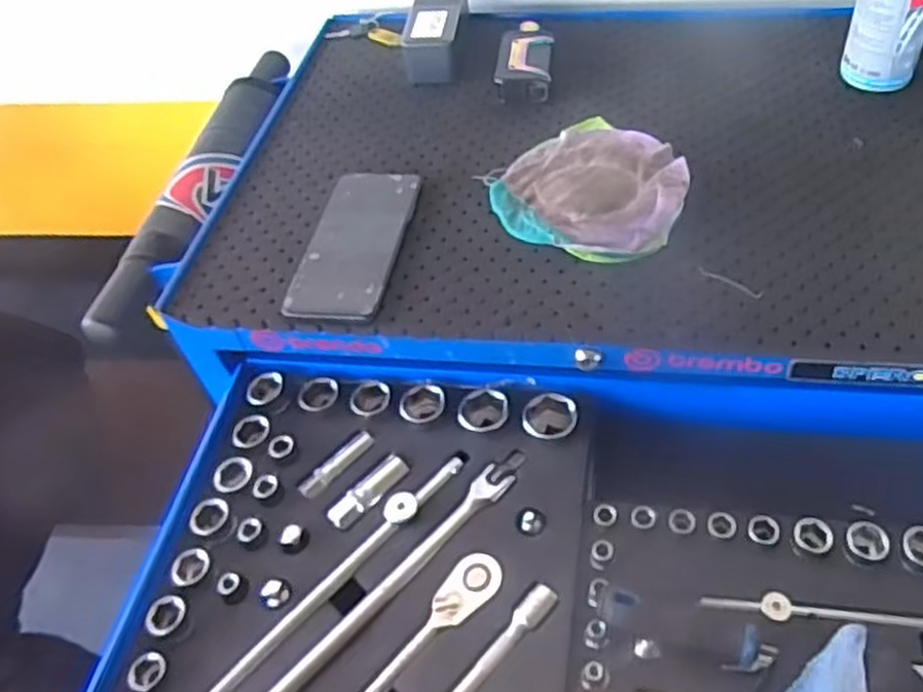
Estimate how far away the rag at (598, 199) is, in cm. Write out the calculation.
Edge pixels: (482, 181), (690, 181)
Actual span parallel to the image plane ≈ 17.7 cm
Span in pixels = 690 − 482 = 208 px
Focal length ≈ 780 px
Depth = focal length × actual span ÷ span in pixels = 780 × 17.7 ÷ 208 = 66.4 cm
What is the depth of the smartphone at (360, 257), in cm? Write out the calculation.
Edge pixels: (379, 173), (325, 320)
Actual span parallel to the image plane ≈ 12.8 cm
Span in pixels = √((379 − 325)² + (320 − 173)²) = 157 px
Depth = focal length × actual span ÷ span in pixels = 780 × 12.8 ÷ 157 = 63.6 cm
